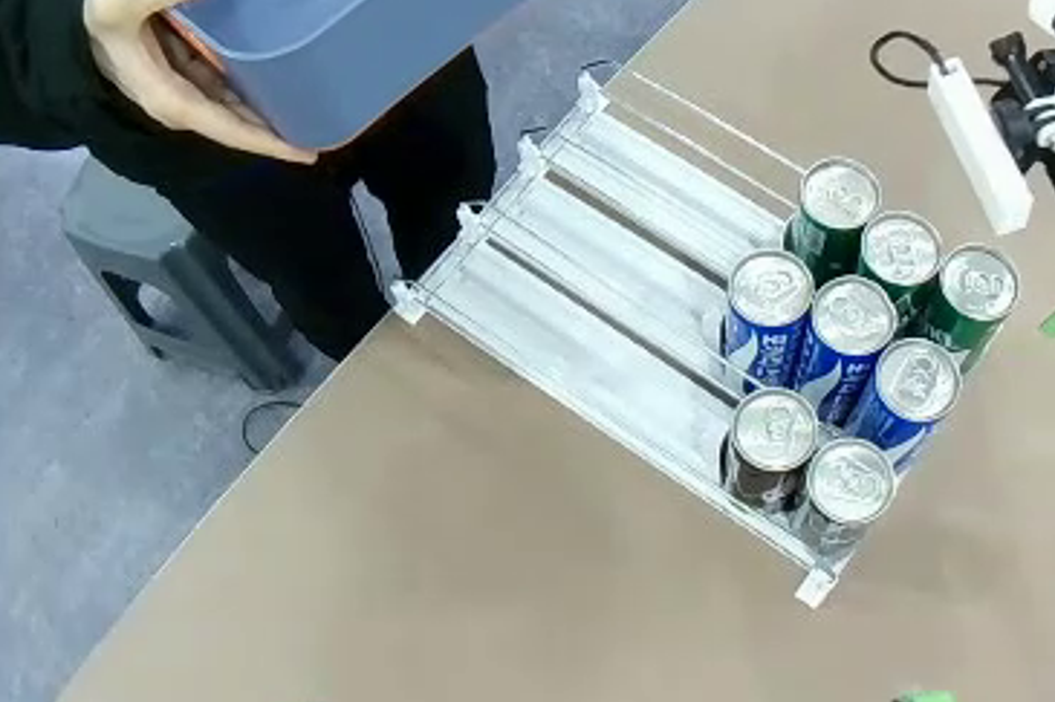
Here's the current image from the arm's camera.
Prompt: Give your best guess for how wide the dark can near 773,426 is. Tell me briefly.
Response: That'd be about 47 millimetres.

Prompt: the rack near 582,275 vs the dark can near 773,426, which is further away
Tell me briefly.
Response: The rack, by depth.

